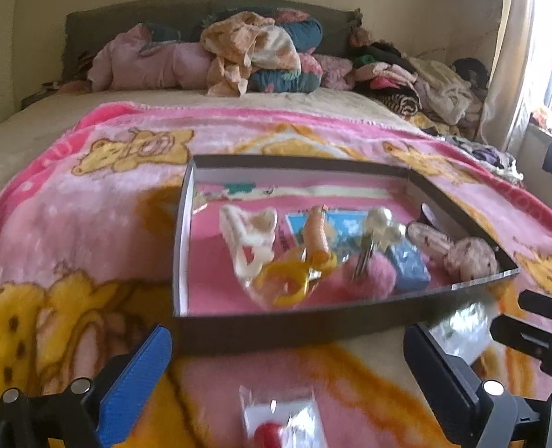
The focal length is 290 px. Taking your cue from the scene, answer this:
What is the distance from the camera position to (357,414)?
133 mm

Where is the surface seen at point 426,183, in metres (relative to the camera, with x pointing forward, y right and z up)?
(0.351, 0.205, 0.060)

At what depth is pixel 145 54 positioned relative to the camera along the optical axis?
1057 mm

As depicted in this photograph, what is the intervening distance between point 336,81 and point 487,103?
3.336ft

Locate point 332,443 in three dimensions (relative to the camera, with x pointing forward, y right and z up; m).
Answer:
(0.118, 0.030, -0.117)

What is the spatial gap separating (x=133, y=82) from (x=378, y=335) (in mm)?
1381

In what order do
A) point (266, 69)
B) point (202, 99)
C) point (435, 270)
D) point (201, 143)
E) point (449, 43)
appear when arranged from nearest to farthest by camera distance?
point (435, 270), point (201, 143), point (202, 99), point (266, 69), point (449, 43)

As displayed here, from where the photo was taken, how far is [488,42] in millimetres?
1350

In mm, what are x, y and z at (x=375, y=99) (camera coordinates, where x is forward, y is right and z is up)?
(1520, 578, 752)

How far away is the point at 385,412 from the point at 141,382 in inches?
5.37

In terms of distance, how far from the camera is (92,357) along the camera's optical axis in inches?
5.29

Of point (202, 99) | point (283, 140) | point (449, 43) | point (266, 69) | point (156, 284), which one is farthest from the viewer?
point (449, 43)

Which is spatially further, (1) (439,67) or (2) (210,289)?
(1) (439,67)

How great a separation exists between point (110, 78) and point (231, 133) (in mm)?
1157

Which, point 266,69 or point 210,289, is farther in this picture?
point 266,69

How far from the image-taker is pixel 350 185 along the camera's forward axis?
36.8 cm

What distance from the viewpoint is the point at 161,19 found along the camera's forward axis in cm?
146.3

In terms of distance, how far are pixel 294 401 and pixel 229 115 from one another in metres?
0.603

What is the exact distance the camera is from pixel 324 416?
131mm

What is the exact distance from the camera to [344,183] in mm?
366

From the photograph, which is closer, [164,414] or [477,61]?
[164,414]

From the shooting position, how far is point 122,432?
2.31 inches

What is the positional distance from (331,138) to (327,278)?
1.359 ft
